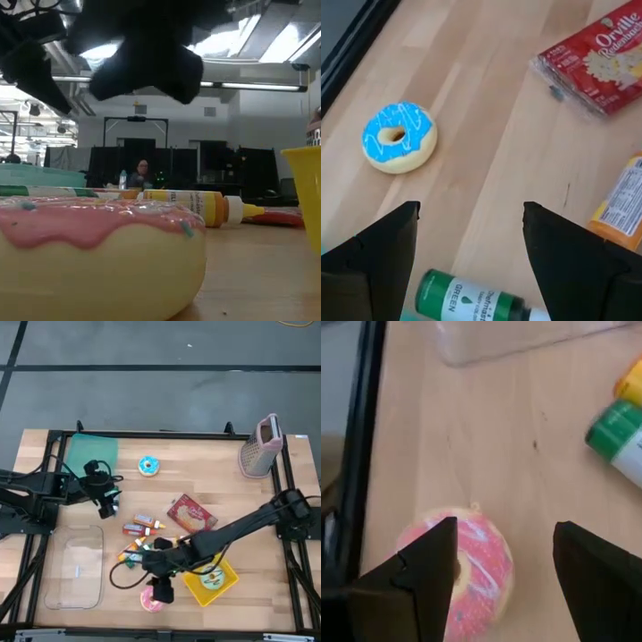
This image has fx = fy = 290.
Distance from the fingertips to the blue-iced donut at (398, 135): twenty-two centimetres.
